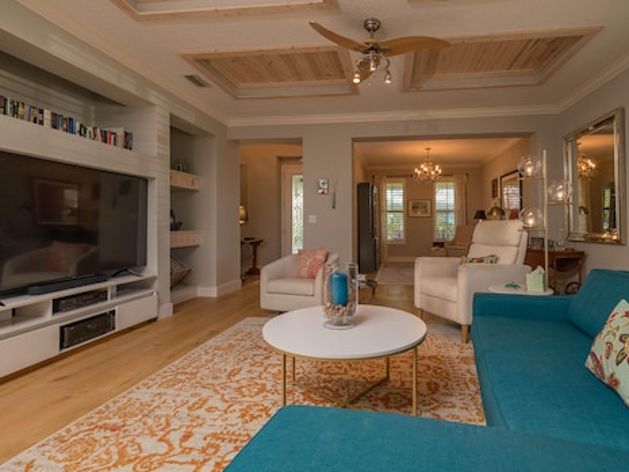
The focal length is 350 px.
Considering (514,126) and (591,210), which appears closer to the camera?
(591,210)

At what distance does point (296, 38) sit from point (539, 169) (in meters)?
2.23

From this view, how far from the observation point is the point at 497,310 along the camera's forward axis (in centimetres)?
201

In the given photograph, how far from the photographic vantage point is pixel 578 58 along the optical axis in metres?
2.84

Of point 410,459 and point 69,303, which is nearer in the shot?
point 410,459

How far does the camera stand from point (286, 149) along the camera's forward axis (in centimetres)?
696

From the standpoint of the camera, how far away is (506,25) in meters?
2.42

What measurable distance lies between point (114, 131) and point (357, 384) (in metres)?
3.11

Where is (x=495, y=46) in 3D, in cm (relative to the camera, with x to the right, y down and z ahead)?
(161, -167, 283)

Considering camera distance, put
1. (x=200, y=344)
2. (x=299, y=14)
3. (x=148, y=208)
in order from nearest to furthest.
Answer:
(x=299, y=14) → (x=200, y=344) → (x=148, y=208)

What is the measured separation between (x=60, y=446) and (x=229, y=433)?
2.31ft

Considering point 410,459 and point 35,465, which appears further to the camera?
point 35,465

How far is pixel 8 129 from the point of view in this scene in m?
2.44

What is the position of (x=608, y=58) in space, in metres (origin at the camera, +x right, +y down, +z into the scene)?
(2.65, -1.60, 2.77)

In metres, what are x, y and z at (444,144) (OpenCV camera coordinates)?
(2.48, -1.74, 6.23)

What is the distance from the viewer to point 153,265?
148 inches

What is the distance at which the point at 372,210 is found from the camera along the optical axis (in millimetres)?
6994

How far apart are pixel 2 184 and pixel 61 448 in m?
1.70

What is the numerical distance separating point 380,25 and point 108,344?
10.9ft

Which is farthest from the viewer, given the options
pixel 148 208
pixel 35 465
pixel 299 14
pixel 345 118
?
pixel 345 118

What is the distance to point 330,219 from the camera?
4810 mm

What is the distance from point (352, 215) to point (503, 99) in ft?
7.83

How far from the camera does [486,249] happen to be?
3.35 meters
